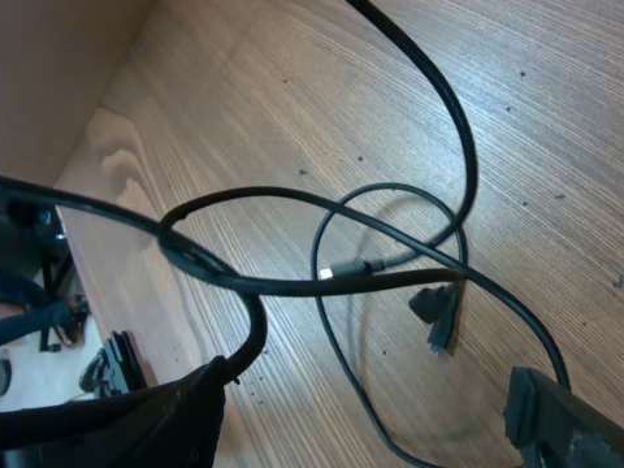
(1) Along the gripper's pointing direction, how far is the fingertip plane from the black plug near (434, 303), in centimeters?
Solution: Around 21.3 cm forward.
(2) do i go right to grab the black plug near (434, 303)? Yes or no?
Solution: Yes.
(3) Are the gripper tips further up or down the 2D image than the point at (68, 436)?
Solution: In the 2D image, the gripper tips appear further up.
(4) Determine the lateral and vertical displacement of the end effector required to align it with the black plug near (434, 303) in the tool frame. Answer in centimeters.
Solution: It's 4.9 cm right and 12.1 cm down in the gripper's frame.
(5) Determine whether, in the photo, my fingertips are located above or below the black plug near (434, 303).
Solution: The fingertips appear below the black plug near (434, 303) in the photo.
